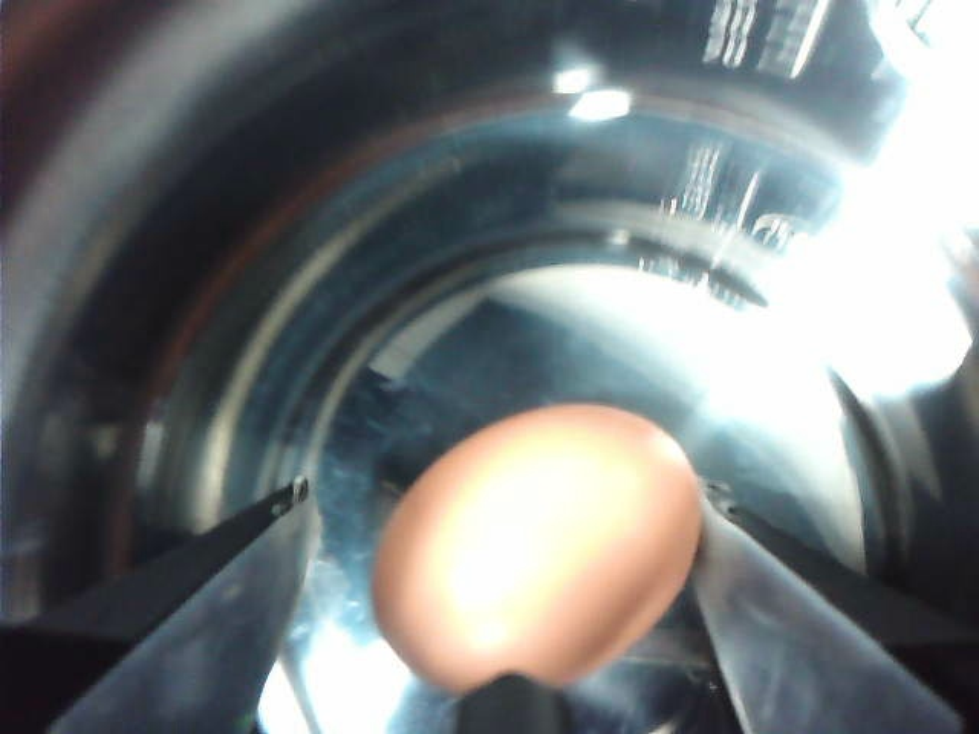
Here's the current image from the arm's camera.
the egg width estimate = 0.040 m.
the egg length = 0.056 m.
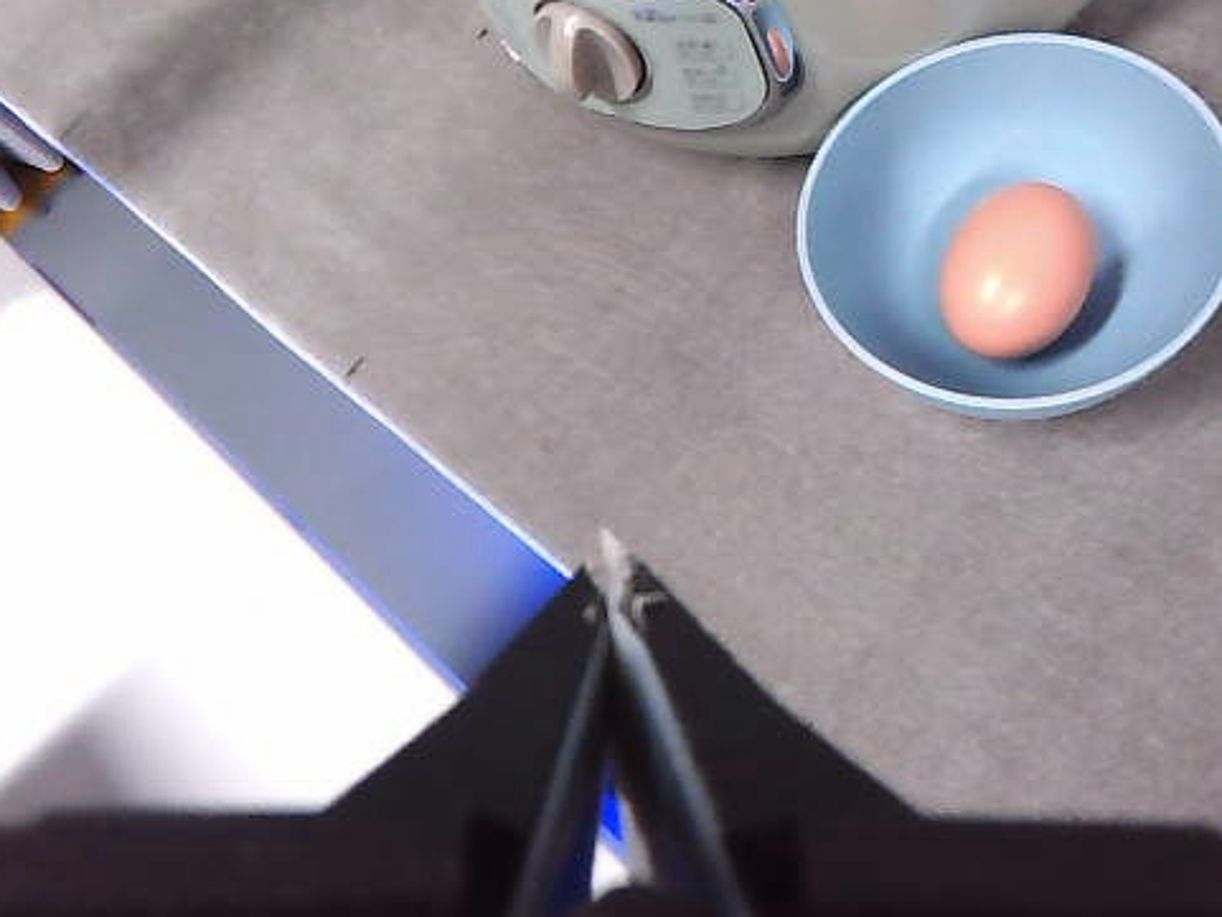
the brown egg width estimate = 0.041 m.
